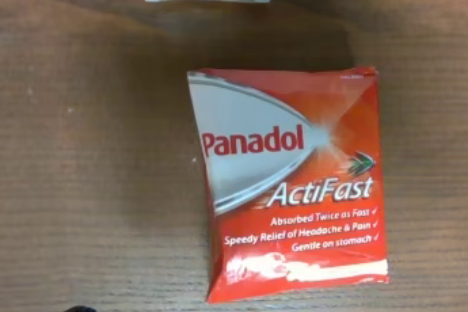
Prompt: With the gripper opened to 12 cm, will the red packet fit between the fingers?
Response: Yes.

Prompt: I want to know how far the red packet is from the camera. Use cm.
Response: 15.5 cm.

